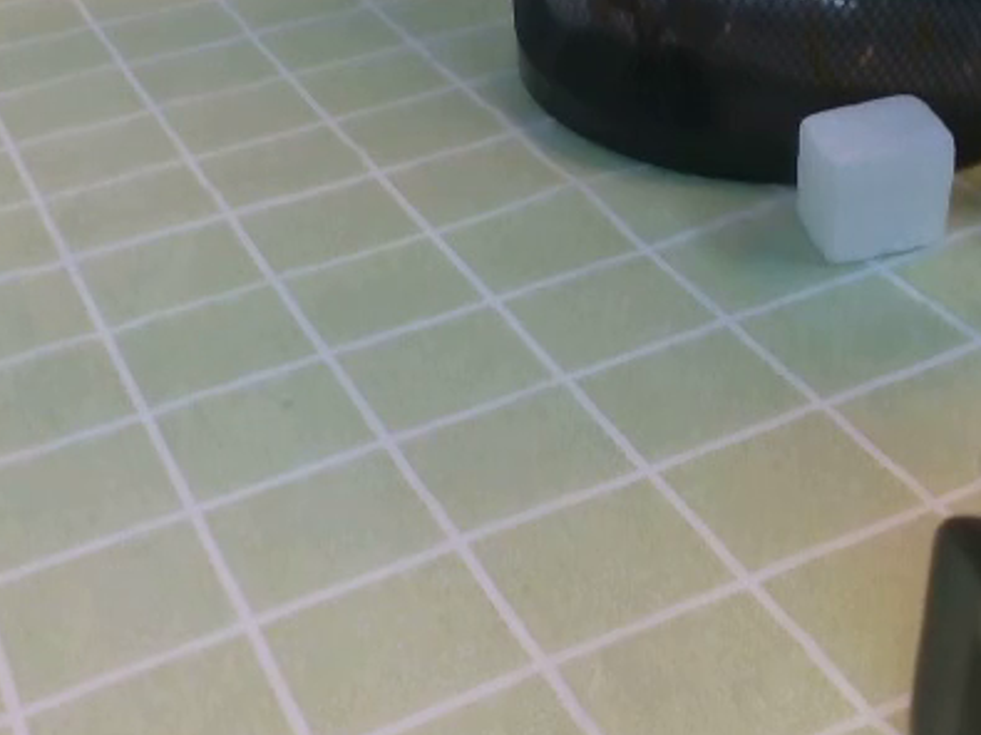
Q: Compute the depth of the cube in camera coordinates. Round it.
A: roughly 15 in
Q: Does the cube surpass 0.63 in in width? Answer yes or no.
A: yes
